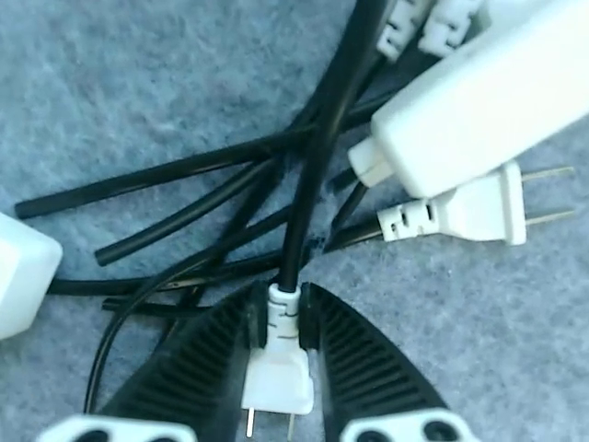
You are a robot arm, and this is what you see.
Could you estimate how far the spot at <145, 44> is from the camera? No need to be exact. 11 cm
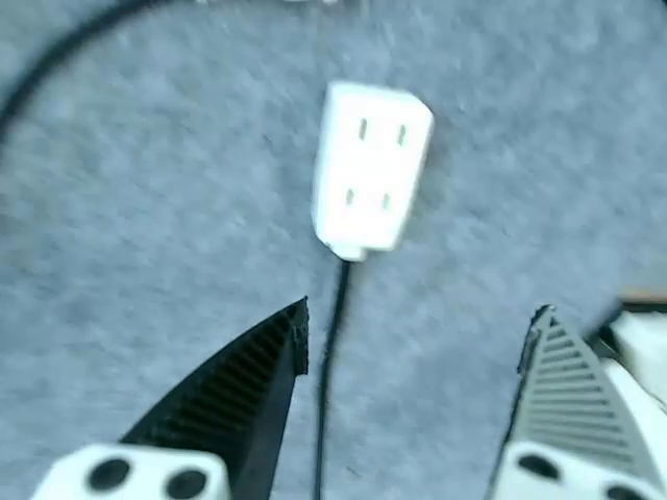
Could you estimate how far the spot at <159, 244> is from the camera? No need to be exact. 17 cm
